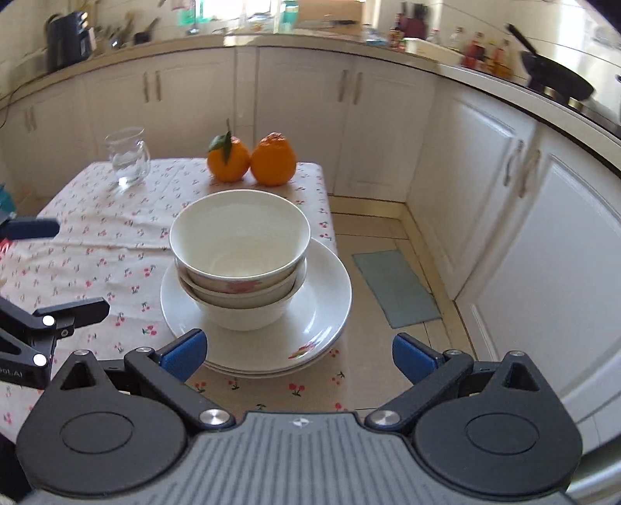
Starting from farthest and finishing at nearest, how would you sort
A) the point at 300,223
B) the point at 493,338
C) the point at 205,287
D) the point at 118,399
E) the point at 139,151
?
the point at 493,338, the point at 139,151, the point at 300,223, the point at 205,287, the point at 118,399

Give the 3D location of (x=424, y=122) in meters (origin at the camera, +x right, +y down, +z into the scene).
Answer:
(0.547, -0.636, 1.082)

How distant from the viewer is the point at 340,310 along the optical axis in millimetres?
253

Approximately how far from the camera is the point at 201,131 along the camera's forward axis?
1.114 metres

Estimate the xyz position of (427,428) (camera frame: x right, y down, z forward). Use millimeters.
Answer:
(26, 33, 49)

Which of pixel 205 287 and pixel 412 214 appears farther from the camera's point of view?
pixel 412 214

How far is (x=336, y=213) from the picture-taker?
1.428m

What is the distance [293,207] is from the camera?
0.240 metres

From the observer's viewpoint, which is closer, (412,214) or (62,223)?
(62,223)

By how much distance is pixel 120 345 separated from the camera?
0.245m

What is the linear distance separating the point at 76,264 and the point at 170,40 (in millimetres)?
1016

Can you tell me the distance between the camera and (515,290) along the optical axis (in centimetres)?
62.1

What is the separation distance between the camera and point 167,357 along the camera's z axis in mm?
94

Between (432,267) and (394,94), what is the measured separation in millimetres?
742

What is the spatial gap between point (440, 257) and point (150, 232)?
1011 mm

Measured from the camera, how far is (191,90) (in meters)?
0.980

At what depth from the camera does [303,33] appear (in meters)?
1.083

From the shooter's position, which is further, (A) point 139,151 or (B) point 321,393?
(A) point 139,151

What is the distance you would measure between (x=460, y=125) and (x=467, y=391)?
108.4 cm

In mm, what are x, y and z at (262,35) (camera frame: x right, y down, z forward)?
(-141, -858, 811)

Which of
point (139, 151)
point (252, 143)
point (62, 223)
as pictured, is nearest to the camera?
point (62, 223)

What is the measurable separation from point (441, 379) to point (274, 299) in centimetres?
15.2

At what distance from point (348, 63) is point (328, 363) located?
3.683ft
